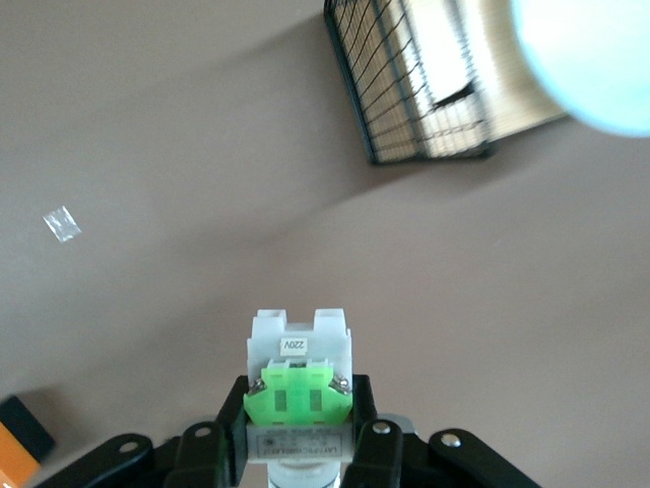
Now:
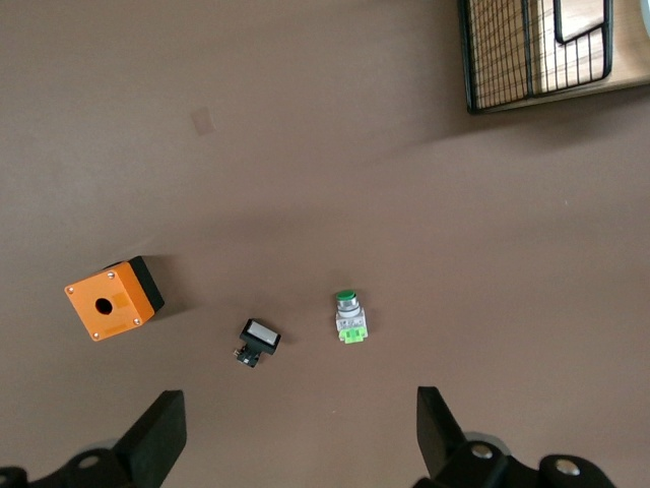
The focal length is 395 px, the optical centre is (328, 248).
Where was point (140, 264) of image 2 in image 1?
[14, 409]
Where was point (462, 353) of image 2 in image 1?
[419, 425]
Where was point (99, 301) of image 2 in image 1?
out of view
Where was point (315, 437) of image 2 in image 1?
out of view
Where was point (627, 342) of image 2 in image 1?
[589, 377]
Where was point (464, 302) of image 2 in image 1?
[409, 370]
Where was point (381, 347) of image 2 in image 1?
hidden
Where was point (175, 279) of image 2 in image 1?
[64, 411]
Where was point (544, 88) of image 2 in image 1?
[433, 152]
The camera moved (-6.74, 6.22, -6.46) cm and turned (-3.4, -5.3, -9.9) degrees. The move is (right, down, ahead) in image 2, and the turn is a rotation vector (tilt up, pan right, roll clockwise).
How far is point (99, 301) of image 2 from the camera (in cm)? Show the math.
Match in image 1: out of view, so can't triangulate
Depth by eye ≈ 47.6 cm
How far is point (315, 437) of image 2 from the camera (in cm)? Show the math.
Match in image 1: out of view, so can't triangulate
Depth by eye ≈ 58.6 cm
